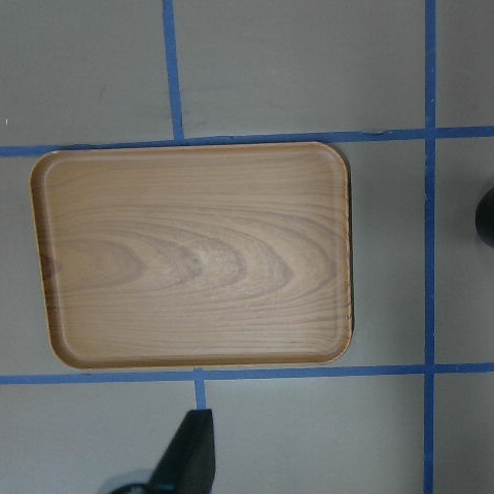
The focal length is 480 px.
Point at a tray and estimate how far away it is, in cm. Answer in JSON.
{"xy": [186, 256], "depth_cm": 48.5}
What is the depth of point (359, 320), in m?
0.495
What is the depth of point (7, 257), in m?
0.488
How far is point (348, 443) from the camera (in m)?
0.519
